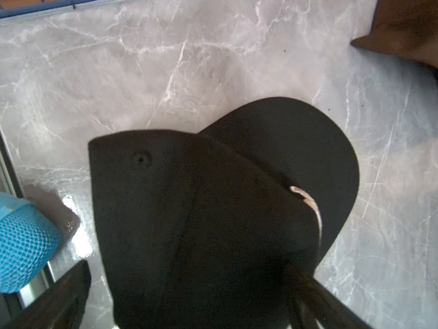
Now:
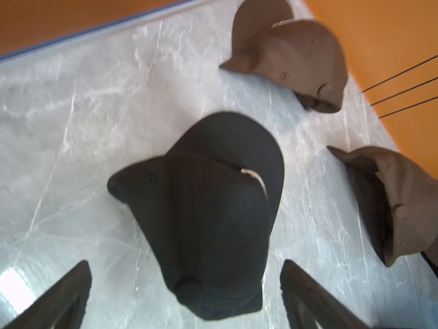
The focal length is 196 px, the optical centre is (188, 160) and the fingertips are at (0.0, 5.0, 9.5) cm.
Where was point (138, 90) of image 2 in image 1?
[251, 51]
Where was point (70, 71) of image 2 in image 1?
[186, 13]
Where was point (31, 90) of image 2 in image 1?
[146, 27]
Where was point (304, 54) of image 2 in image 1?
out of view
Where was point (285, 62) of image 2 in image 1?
out of view
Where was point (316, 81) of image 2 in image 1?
out of view
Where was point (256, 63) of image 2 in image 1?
[421, 41]
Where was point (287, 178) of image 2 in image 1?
[404, 205]
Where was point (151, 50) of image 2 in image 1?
[274, 6]
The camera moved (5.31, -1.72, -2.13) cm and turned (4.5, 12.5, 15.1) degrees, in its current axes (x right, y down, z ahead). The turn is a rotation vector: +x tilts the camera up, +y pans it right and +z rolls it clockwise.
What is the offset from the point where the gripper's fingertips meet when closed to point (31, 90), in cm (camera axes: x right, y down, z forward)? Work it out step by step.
In image 1: (146, 27)
Lens distortion: small, but non-square pixels can throw off triangulation
Depth by eye ~ 19.5 cm
Right of the camera ~ -15.6 cm
Down from the camera ~ -6.4 cm
From the fingertips = (right, down, depth) - fingertips = (-15.6, -6.4, 19.5) - (0.0, 5.0, 9.5) = (-15.6, -11.4, 10.0) cm
Between the fingers? no
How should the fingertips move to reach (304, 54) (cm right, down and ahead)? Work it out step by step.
In image 1: out of view, so can't triangulate
Depth by eye ~ 23.4 cm
Right of the camera ~ 14.0 cm
Down from the camera ~ -11.8 cm
From the fingertips = (right, down, depth) - fingertips = (14.0, -11.8, 23.4) - (0.0, 5.0, 9.5) = (14.0, -16.8, 13.9) cm
Between the fingers? no
